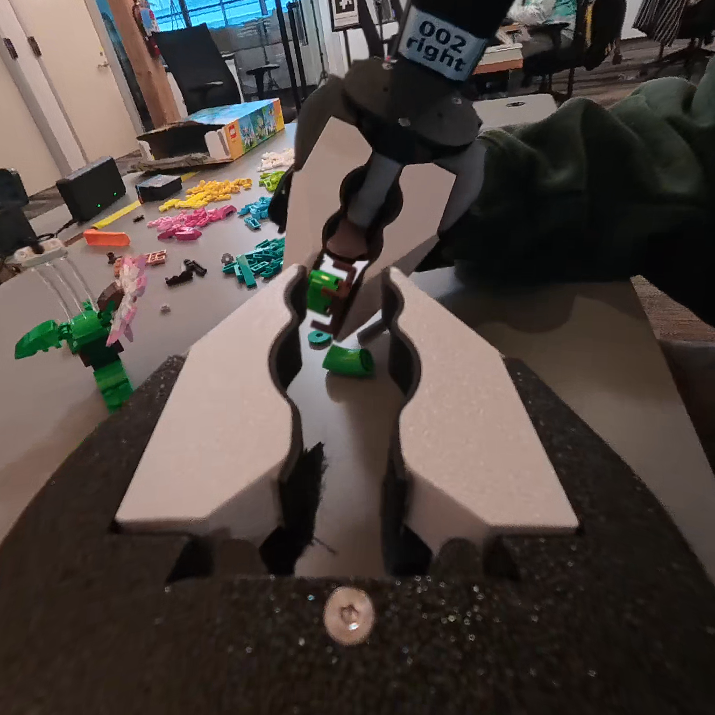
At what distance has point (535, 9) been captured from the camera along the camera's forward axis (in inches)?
96.66

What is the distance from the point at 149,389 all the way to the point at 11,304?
1.414 feet

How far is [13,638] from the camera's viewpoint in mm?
54

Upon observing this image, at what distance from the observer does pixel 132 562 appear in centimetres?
6.1

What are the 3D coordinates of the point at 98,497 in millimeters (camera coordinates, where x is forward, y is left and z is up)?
(67, 39, -21)

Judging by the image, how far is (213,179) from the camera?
666 mm

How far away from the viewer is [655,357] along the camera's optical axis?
234 millimetres

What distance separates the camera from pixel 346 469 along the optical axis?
0.678ft

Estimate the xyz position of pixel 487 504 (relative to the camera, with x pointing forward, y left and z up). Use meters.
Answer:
(0.069, -0.020, -0.021)

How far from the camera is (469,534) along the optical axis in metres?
0.068

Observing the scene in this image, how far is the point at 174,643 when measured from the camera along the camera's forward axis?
0.050 m

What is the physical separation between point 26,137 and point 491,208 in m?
4.922

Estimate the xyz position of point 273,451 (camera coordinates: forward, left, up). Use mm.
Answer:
(75, 14, -15)

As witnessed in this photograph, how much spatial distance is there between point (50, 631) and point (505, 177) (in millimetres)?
290

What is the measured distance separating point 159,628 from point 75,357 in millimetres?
321

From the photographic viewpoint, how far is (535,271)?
30.4 centimetres
